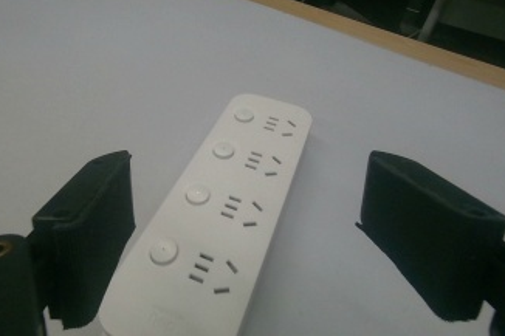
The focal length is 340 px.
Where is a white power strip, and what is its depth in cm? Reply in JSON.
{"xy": [186, 274], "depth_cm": 16.9}
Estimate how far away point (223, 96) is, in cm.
33.5
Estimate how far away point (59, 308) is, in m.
0.069
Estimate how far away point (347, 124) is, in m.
0.313
